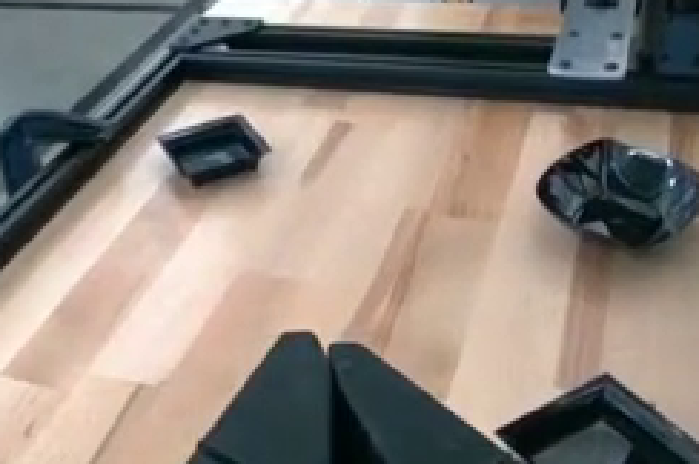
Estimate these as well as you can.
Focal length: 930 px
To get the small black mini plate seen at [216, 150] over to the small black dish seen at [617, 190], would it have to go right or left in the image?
Right.

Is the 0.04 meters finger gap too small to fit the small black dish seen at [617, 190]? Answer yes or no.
Yes.

